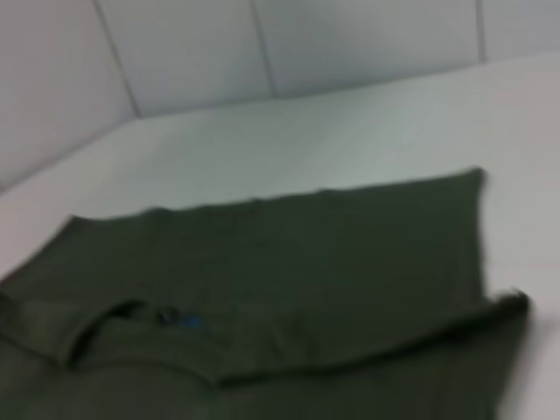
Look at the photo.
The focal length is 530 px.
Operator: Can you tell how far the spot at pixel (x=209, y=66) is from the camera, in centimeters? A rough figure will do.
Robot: 111 cm
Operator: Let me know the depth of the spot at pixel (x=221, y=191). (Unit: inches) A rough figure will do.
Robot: 28 in
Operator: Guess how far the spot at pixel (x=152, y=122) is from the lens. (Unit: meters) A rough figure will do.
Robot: 1.19 m
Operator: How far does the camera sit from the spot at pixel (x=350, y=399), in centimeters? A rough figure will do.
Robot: 32 cm
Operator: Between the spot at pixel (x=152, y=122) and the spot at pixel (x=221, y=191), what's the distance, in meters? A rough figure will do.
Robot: 0.56 m
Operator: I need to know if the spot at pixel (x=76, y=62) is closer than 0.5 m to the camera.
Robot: no
